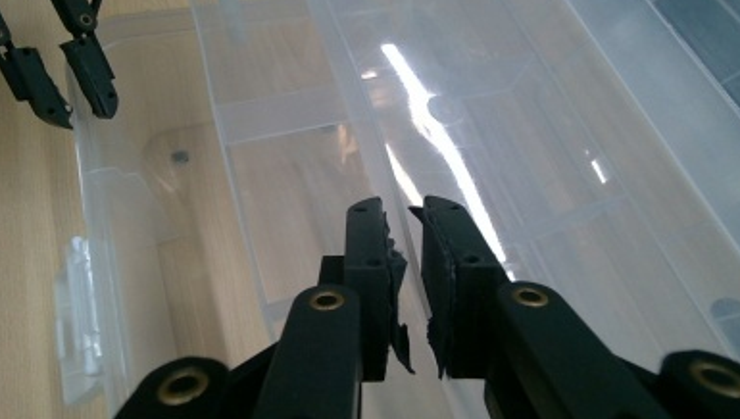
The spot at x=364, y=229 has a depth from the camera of 9.4 centimeters.
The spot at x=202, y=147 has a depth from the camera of 32.6 centimeters.
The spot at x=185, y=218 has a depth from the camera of 30.0 centimeters.
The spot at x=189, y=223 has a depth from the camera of 29.9 centimeters.
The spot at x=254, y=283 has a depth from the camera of 28.2 centimeters.
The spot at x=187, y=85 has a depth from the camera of 33.7 centimeters.
